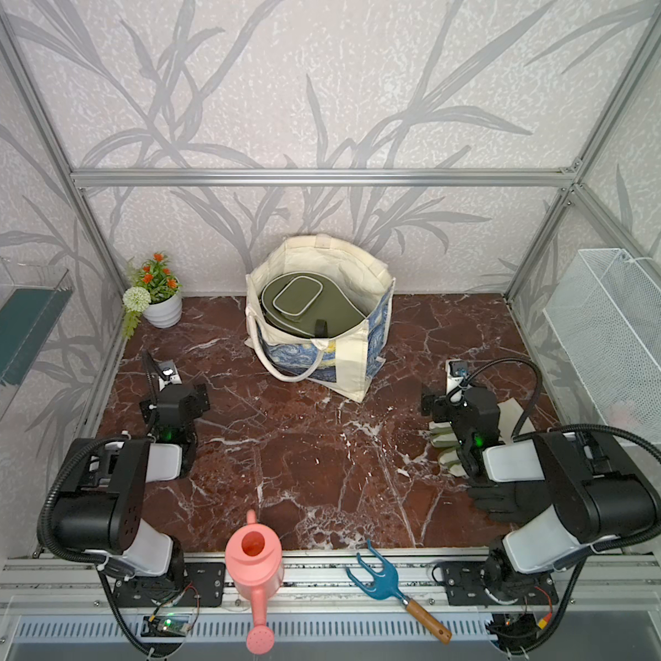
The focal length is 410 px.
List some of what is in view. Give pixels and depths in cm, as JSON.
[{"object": "pink watering can", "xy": [255, 567], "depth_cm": 66.9}]
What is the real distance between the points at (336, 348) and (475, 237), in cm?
55.5
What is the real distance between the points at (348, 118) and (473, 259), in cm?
56.2
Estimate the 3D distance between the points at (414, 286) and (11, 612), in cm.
120.9
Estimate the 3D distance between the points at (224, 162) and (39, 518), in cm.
79.9
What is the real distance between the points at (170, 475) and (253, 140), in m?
0.721
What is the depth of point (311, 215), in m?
1.071
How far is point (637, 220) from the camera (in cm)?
82.3
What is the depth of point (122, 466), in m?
0.486
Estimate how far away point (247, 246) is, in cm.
114.1
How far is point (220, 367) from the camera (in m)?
1.076
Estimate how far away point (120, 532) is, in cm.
44.7
